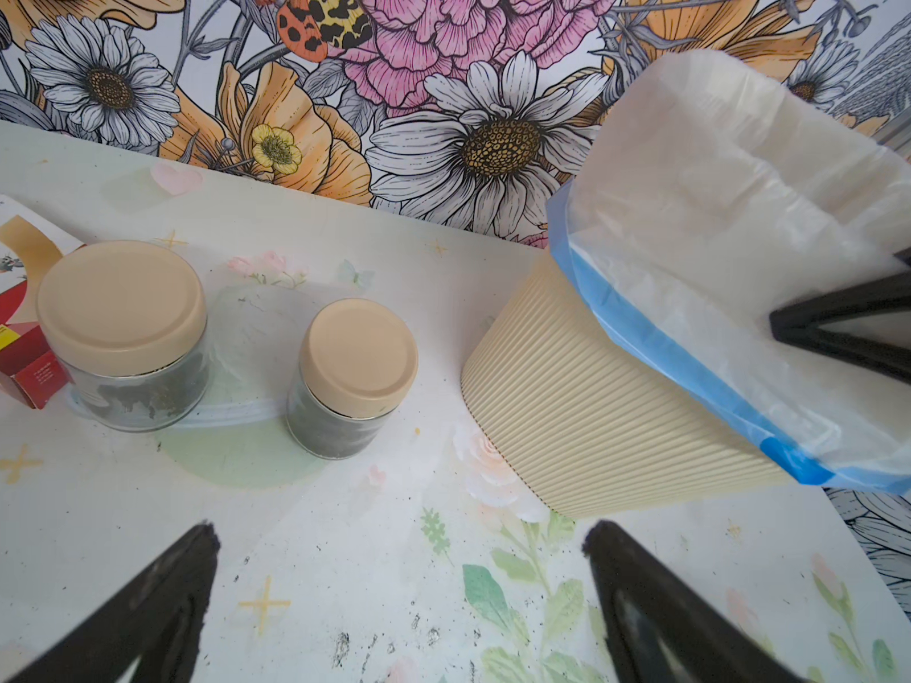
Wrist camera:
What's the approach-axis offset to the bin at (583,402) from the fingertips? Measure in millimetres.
171mm
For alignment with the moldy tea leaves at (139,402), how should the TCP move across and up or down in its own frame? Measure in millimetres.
left by 174mm, down by 63mm
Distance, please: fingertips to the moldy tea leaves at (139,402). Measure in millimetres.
232mm
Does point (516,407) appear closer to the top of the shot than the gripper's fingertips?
yes
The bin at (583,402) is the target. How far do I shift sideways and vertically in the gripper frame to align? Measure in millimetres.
right by 131mm, down by 86mm
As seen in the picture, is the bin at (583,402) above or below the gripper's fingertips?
above
